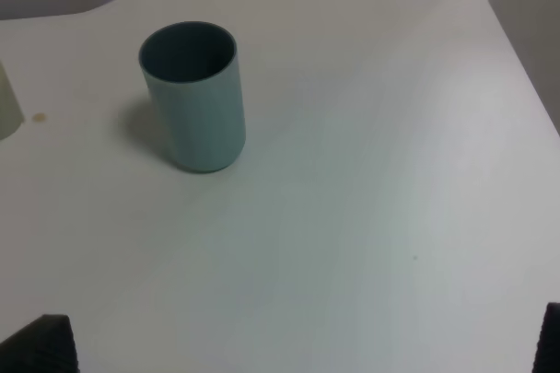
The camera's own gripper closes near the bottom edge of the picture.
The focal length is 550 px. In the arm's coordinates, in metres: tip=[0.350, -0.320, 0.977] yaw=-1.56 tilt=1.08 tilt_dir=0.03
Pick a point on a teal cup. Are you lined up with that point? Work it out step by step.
Teal cup: pixel (189, 59)
Where the gripper would land, going straight down: below the image
Error right in the image ≈ -0.088 m
Error up in the image ≈ 0.320 m
Image right, in the arm's axes = (cos(yaw), sin(yaw)) = (cos(-1.56), sin(-1.56)) = (0.011, -1.000)
Image up, in the arm's axes = (-sin(yaw), cos(yaw)) = (1.000, 0.011)
Move = error right · image right + error up · image up = -0.088 · (0.011, -1.000) + 0.320 · (1.000, 0.011) = (0.319, 0.092) m
Goal = tip + move = (0.350, -0.320) + (0.319, 0.092) = (0.669, -0.228) m
Distance to move = √(0.319² + 0.092²) = 0.332 m
Lined up (within 0.02 m)? 0.332 ≥ 0.02, so no
